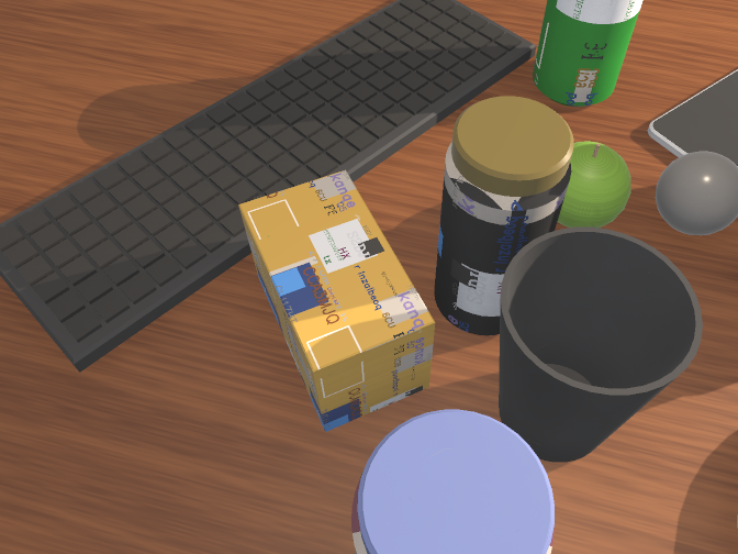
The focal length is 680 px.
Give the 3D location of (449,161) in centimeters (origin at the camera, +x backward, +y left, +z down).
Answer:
(-33.9, -4.1, -5.8)

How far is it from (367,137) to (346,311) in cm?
19.8

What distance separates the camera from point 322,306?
0.35m

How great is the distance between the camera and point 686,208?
0.43m

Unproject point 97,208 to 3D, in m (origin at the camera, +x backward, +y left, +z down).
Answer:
(-0.472, 0.183, -0.046)

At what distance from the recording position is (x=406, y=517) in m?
0.25

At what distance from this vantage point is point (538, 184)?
313 millimetres

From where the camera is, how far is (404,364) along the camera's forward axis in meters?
0.37

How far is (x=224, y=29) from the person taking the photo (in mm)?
615

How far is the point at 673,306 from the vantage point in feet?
1.03

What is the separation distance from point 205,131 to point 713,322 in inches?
14.94

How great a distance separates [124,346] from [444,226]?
0.21 m

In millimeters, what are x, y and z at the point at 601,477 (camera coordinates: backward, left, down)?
(-369, -128, 111)

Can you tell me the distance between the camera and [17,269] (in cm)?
44.7

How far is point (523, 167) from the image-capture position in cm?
31.1
